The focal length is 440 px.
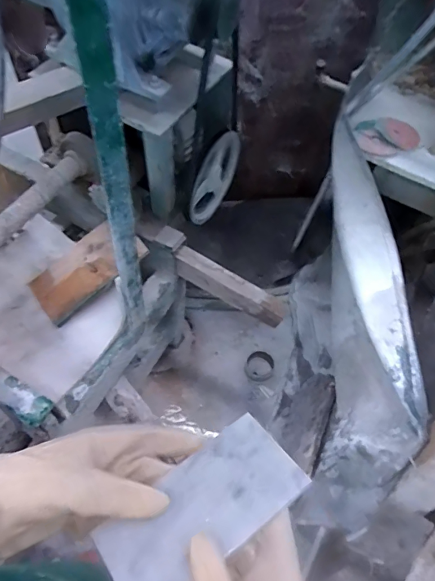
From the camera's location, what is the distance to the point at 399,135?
0.860 metres

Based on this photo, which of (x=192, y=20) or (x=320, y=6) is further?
(x=320, y=6)

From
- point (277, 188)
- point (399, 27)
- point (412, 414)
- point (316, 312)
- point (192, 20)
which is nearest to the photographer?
point (412, 414)

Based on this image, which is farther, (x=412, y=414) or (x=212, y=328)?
(x=212, y=328)

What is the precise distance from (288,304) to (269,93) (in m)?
0.627

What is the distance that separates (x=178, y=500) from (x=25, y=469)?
11.3 centimetres

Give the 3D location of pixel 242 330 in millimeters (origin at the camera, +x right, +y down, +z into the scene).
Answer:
(76, 125, 1381)

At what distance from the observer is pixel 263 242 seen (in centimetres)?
158.1

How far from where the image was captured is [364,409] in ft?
2.688

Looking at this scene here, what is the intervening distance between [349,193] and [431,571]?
24.44 inches

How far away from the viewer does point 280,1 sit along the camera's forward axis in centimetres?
103.0

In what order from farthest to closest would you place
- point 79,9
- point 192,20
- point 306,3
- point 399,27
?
point 306,3 > point 399,27 > point 192,20 > point 79,9

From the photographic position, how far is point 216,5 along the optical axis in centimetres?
67.6

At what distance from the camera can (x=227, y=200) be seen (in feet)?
5.280

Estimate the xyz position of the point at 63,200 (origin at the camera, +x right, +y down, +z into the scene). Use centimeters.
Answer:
(-32.9, -19.3, 95.3)

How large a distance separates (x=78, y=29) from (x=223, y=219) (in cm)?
120.4

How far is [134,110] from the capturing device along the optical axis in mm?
759

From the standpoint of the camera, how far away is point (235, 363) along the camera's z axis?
1.346 m

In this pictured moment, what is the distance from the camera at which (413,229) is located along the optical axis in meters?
1.395

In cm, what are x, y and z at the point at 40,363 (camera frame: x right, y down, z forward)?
(-34.2, 14.1, 86.1)

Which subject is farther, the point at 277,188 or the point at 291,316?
the point at 277,188

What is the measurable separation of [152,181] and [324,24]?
0.611m

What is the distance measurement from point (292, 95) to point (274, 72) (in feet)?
0.320
